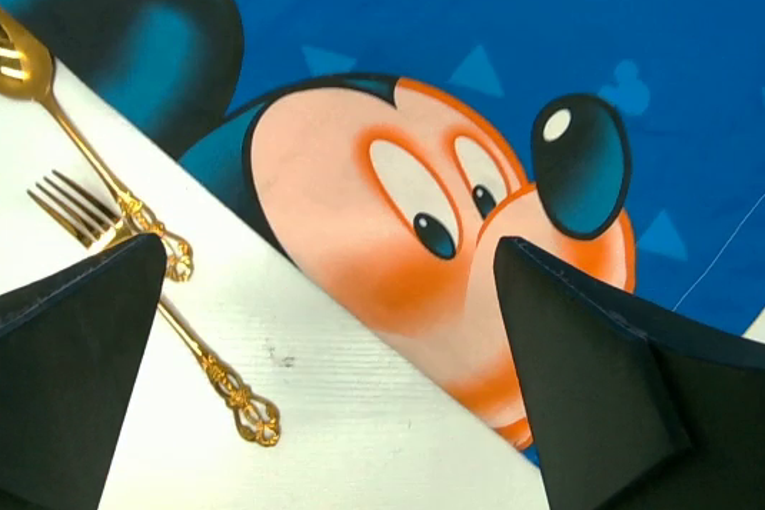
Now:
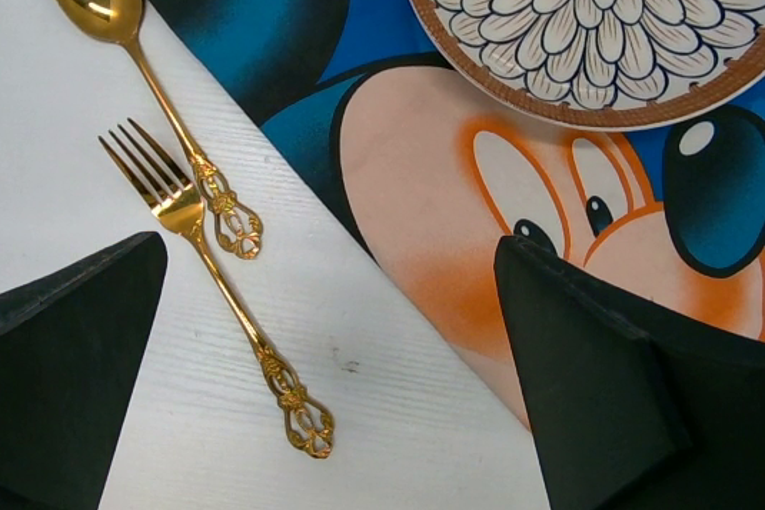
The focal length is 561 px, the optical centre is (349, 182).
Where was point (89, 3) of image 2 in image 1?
[0, 67]
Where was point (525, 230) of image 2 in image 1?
[423, 222]
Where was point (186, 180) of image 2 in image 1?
[116, 218]
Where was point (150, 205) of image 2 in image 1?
[86, 245]
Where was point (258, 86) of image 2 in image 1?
[170, 124]
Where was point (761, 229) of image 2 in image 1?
[617, 195]
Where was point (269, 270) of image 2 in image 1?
[203, 288]
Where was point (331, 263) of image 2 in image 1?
[257, 274]
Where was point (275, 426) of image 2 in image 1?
[226, 424]
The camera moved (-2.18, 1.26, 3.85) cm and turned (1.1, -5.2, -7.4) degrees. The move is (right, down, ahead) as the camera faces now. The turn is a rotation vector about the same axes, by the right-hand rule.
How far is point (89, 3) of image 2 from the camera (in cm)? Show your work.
Same point in image 1: (0, 67)
Lens distortion: small
Without the rotation = (0, 67) rotated by (-1.1, 5.2, 7.4) degrees = (84, 45)
Disparity in y = 45 − 3 = 42 px
Pixels from centre = 45 − 182 = -137 px
Depth = (focal length × move down − pixels from centre × move ahead) ÷ disparity = (561 × 1.26 − (-137) × 3.85) ÷ 42 = (706.86 − (-527.45)) ÷ 42 = 1234.31 ÷ 42 = 29.4 cm
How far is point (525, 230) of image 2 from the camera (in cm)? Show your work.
Same point in image 1: (423, 222)
Lens distortion: small
Without the rotation = (423, 222) rotated by (-1.1, 5.2, 7.4) degrees = (469, 246)
Disparity in x = 469 − 525 = -56 px
Pixels from centre = 469 − 349 = 120 px
Depth = (focal length × move right − pixels from centre × move ahead) ÷ disparity = (561 × (-2.18) − 120 × 3.85) ÷ (-56) = (-1222.98 − 462) ÷ (-56) = -1684.98 ÷ (-56) = 30.1 cm
